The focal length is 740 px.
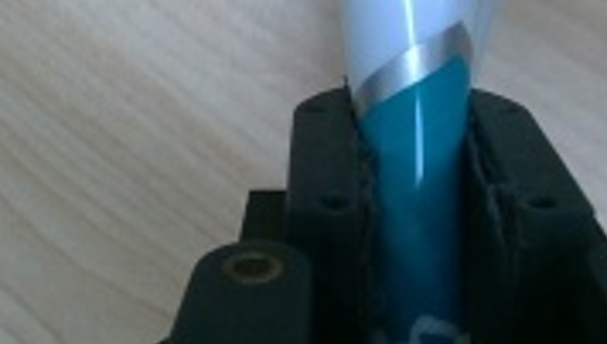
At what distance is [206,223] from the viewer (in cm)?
15.3

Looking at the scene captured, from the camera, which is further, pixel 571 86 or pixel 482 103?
pixel 571 86

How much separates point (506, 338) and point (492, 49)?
0.088 meters

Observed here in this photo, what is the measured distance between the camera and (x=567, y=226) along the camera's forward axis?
0.074 meters

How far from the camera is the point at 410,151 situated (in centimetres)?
8.9

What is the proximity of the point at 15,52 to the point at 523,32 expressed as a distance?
4.18 inches

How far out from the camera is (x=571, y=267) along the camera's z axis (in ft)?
0.246

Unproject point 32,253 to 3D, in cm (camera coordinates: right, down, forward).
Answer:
(-5.4, 1.6, 15.4)

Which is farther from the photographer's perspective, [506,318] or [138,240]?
[138,240]

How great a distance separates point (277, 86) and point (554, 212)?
88 millimetres

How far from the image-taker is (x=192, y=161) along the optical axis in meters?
0.153

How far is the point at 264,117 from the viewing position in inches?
6.04

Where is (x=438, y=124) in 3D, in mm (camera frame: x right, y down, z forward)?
(16, -6, 89)

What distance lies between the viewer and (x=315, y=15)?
0.154m

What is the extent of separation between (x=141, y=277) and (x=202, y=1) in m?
0.058

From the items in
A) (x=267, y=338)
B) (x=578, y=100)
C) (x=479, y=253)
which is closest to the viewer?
(x=267, y=338)

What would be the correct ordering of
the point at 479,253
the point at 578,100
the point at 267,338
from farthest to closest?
1. the point at 578,100
2. the point at 479,253
3. the point at 267,338

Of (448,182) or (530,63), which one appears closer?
(448,182)

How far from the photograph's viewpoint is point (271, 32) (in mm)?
154

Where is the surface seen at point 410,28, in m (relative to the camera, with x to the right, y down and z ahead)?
(0.013, -0.017, 0.088)

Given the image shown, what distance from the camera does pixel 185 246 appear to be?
15.3 centimetres

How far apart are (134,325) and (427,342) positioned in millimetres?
80
